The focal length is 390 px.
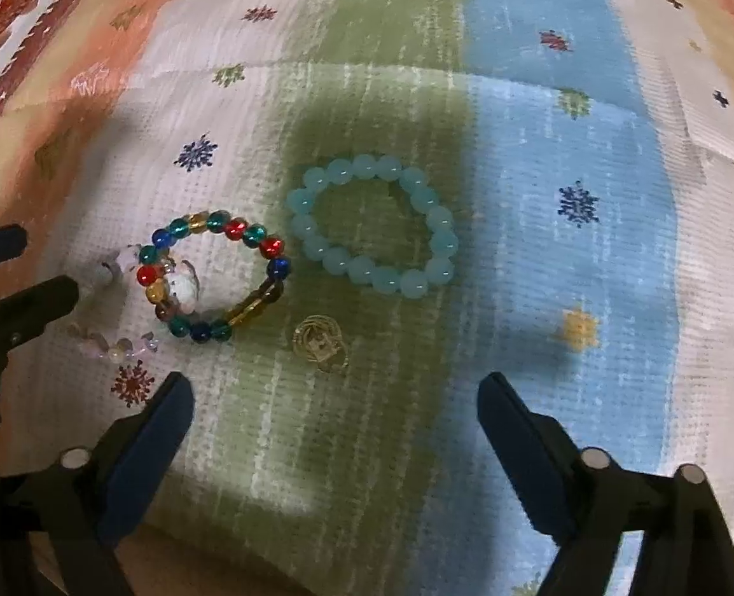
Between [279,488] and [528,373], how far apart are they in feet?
0.362

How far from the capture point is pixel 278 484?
14.4 cm

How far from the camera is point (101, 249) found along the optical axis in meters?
0.169

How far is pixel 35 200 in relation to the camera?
0.181 metres

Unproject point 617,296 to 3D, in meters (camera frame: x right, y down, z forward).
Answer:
(0.113, 0.001, 0.149)

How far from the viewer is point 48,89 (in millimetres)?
206

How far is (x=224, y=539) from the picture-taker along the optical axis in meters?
0.138

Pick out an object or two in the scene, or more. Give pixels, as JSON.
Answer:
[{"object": "small gold ring", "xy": [319, 344]}, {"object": "pale pastel bead bracelet", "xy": [115, 309]}, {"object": "multicolour bead bracelet", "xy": [213, 274]}, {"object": "pale blue bead bracelet", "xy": [375, 224]}]

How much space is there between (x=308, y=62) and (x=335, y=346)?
0.500 feet

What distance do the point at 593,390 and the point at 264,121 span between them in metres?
0.198

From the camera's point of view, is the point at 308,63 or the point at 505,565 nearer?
the point at 505,565

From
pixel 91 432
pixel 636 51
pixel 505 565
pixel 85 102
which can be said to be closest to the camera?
pixel 505 565

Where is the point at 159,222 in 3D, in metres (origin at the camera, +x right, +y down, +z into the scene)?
(-0.101, -0.036, 0.169)

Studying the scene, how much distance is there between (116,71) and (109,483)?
0.271 metres

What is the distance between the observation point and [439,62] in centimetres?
18.0

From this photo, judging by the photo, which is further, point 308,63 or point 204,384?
point 308,63

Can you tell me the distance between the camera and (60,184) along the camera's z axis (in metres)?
0.182

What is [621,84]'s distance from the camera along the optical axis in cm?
17.1
